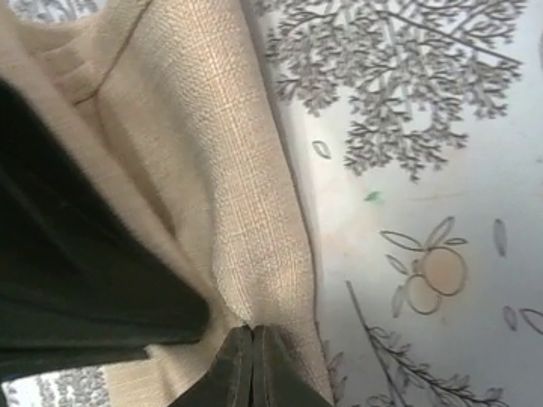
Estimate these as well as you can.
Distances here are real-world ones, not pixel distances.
**Question:** Please compute the straight-line distance between the spot at pixel (228, 180) and the spot at pixel (30, 234).
**Answer:** About 4.6 cm

**Question:** Could you estimate how far the spot at pixel (531, 183) is from the camera?
**Answer:** About 10.8 cm

**Question:** The spot at pixel (64, 261) — depth?
**Answer:** About 13.0 cm

**Question:** Say the depth of the spot at pixel (228, 180).
**Answer:** About 14.3 cm

